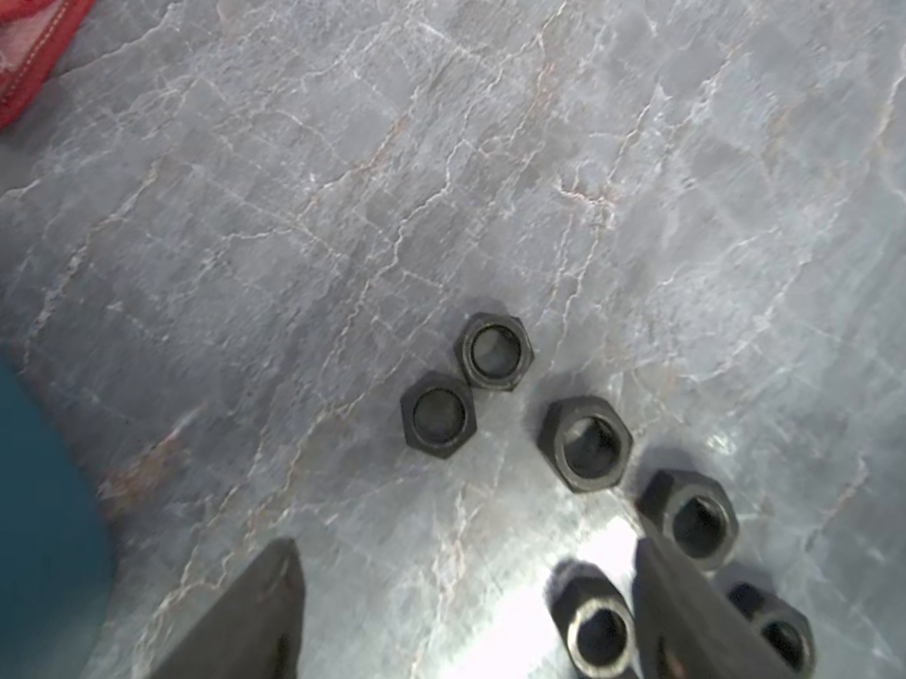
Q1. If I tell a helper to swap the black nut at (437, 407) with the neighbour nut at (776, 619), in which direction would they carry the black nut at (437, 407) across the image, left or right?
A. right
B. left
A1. A. right

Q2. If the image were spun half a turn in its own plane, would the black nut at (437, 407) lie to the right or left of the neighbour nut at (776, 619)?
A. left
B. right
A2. B. right

